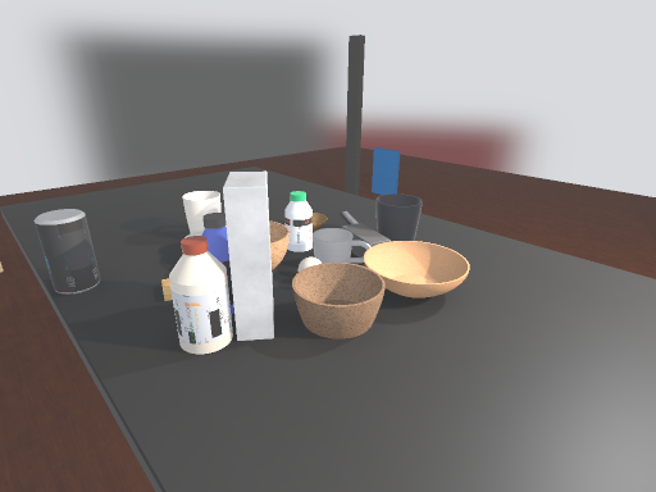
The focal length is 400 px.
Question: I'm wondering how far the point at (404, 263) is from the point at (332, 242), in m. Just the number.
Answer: 0.13

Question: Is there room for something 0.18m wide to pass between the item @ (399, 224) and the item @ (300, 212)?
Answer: nope

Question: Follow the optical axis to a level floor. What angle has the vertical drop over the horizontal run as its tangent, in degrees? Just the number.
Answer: 23

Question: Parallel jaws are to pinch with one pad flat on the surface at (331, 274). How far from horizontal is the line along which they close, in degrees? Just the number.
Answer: 11

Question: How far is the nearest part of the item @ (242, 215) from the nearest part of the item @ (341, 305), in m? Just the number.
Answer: 0.03

